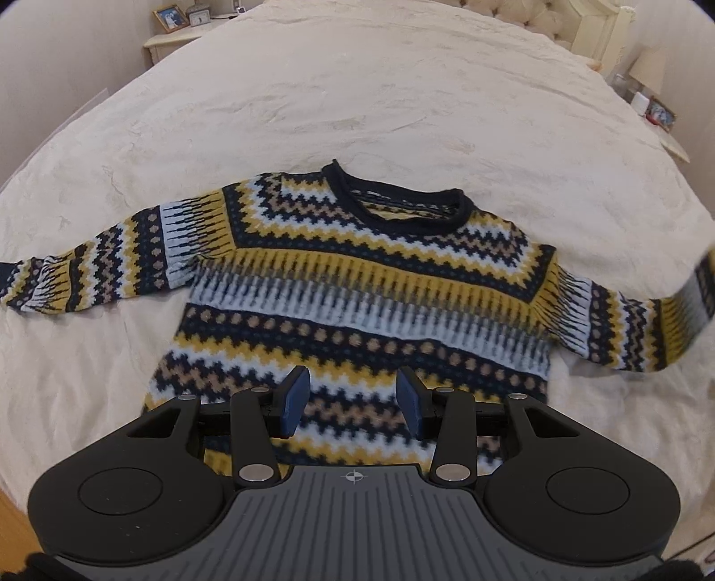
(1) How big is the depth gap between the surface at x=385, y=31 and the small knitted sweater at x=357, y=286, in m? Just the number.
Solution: 0.453
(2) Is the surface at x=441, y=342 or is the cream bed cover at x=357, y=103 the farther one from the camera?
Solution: cream bed cover at x=357, y=103
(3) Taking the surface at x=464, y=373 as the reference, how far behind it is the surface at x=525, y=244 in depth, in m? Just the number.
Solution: 0.093
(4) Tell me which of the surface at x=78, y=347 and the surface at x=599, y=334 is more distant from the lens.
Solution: surface at x=599, y=334
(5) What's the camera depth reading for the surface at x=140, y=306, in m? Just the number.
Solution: 0.296
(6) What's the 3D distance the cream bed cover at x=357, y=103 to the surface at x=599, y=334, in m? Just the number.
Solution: 0.523
